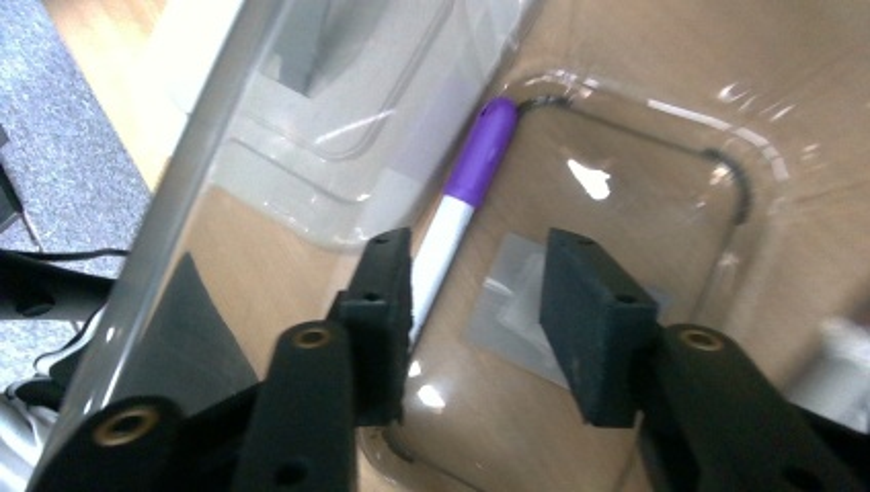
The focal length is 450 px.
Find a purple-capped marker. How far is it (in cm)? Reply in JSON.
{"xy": [491, 134], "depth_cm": 18.6}
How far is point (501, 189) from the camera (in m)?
0.197
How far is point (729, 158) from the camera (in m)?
0.182
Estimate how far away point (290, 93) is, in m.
0.215
